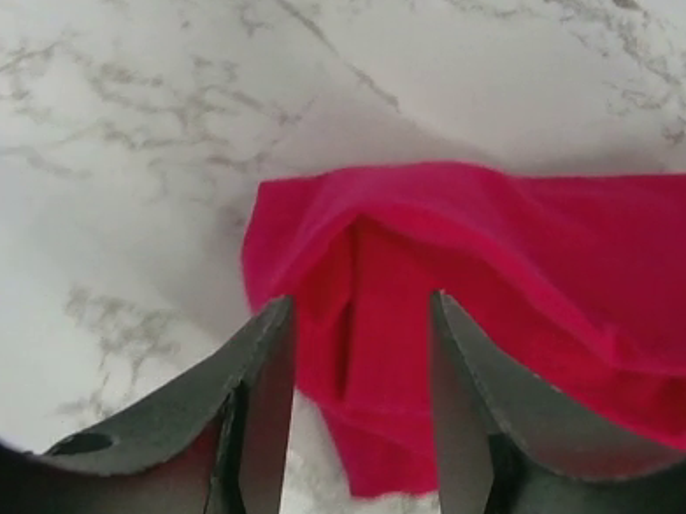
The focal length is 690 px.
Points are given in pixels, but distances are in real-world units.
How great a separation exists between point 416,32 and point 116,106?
13.4cm

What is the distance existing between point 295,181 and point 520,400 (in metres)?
0.193

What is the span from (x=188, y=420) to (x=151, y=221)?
8.73 inches

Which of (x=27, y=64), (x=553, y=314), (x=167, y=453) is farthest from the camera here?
(x=27, y=64)

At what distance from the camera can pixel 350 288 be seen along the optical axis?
10.09 inches

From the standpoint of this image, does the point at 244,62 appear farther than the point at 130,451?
Yes

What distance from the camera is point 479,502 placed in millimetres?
84

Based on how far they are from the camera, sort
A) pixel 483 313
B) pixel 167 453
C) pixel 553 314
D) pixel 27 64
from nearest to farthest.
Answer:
1. pixel 167 453
2. pixel 553 314
3. pixel 483 313
4. pixel 27 64

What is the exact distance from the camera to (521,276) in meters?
0.215

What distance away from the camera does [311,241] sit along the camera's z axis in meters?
0.211

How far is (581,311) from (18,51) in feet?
0.795

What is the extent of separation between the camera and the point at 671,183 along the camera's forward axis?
0.273 m

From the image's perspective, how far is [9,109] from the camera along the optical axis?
0.932 feet

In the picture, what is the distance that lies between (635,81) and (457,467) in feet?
0.882

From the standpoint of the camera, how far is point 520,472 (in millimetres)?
65

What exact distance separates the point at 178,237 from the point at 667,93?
0.775 feet

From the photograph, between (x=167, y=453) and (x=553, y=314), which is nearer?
(x=167, y=453)

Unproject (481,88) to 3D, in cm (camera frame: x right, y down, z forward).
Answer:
(6.3, -7.6, 30.7)

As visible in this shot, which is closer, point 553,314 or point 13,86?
point 553,314

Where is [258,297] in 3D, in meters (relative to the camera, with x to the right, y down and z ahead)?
(-0.027, 0.013, 0.223)

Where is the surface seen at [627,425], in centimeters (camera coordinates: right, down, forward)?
(10.3, 6.1, 24.8)

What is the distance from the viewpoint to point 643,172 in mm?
319

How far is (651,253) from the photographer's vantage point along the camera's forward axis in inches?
9.56
